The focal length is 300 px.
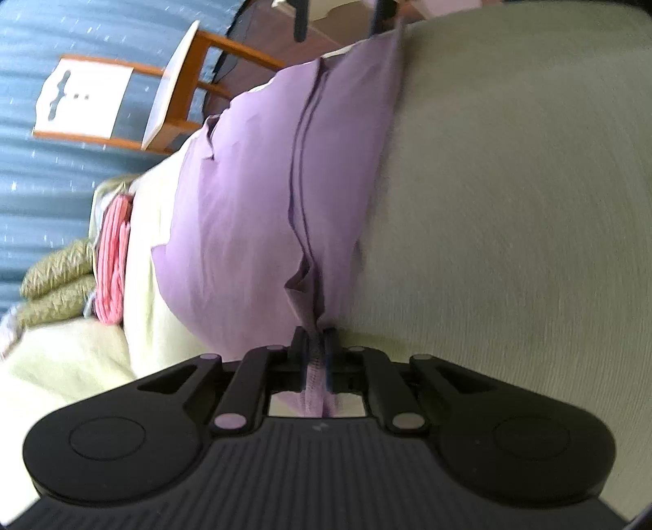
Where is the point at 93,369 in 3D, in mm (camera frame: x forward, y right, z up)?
(615, -595, -287)

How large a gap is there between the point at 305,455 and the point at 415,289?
8.9cm

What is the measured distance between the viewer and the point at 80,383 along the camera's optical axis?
55.1 centimetres

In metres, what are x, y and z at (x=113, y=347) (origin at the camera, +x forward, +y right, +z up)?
(0.752, -0.618, -0.262)

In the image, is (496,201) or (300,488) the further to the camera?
(496,201)

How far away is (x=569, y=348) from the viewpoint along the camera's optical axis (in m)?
0.07

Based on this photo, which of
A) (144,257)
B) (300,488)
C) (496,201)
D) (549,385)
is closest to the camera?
(300,488)

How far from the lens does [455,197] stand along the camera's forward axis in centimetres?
11.1

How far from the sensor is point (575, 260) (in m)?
0.07

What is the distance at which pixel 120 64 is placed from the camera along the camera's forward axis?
2.832 feet

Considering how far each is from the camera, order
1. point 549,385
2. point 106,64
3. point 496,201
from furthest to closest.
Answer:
point 106,64 > point 496,201 > point 549,385

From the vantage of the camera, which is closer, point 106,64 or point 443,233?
point 443,233

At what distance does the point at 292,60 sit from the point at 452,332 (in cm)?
134.0

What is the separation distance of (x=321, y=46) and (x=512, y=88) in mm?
1182

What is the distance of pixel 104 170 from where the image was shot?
1279 millimetres

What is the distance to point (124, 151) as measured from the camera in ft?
4.38

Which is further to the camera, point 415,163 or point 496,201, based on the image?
point 415,163

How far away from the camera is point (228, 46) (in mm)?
886

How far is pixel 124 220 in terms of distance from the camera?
852 mm

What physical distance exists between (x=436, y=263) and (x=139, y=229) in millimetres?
835

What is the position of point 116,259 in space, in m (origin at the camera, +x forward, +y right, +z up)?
(0.848, -0.657, 0.005)

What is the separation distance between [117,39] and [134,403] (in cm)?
196.3
